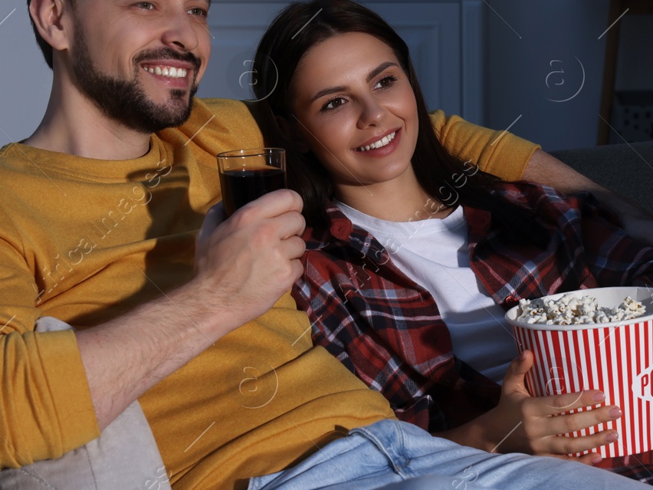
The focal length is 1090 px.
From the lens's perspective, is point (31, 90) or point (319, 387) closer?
point (319, 387)

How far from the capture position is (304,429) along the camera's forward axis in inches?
52.1

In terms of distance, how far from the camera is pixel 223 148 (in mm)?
1607

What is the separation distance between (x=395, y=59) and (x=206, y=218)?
469mm

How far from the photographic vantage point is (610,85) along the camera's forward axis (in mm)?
3910

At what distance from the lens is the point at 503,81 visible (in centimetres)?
446

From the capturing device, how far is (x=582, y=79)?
4419 mm

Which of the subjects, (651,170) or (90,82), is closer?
(90,82)

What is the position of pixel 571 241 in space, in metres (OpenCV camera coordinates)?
(0.37, 0.00, 1.63)

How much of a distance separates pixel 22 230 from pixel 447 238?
63 centimetres

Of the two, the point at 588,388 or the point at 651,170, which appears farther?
the point at 651,170

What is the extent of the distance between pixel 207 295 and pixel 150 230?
0.25m

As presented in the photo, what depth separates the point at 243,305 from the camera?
4.11ft

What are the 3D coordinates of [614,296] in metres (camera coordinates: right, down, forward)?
(0.37, 0.07, 1.37)

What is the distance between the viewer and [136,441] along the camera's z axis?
119 centimetres

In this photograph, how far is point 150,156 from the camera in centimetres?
154

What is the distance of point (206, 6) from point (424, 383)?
25.0 inches

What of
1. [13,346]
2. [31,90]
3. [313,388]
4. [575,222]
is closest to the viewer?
[13,346]

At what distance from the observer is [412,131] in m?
1.64

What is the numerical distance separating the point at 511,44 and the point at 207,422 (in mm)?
3373

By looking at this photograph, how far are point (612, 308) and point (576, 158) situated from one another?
59 centimetres

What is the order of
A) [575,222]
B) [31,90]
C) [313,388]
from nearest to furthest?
[313,388], [575,222], [31,90]

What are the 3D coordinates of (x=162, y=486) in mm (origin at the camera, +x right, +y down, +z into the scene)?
(-176, 260, 1195)
